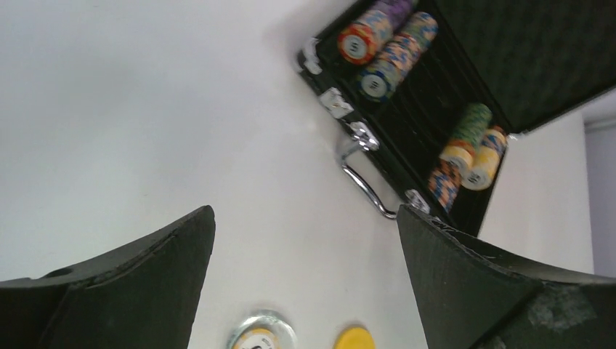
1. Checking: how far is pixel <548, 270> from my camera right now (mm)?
72 millimetres.
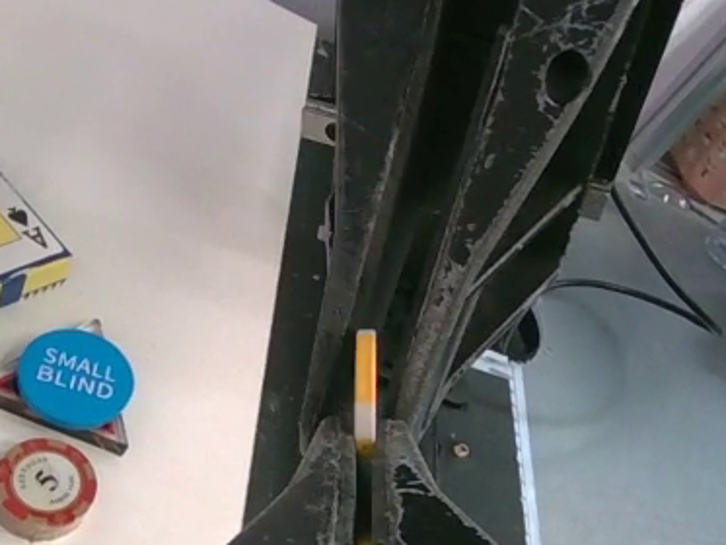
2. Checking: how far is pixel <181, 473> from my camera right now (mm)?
381 millimetres.
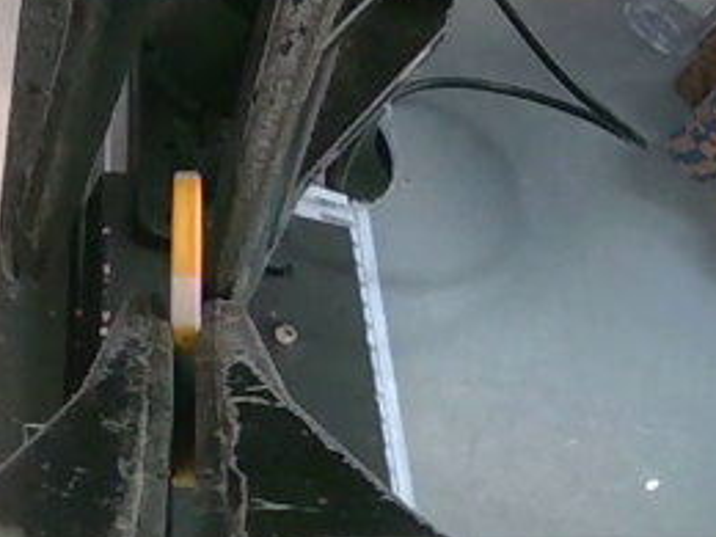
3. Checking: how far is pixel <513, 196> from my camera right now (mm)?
626 millimetres.
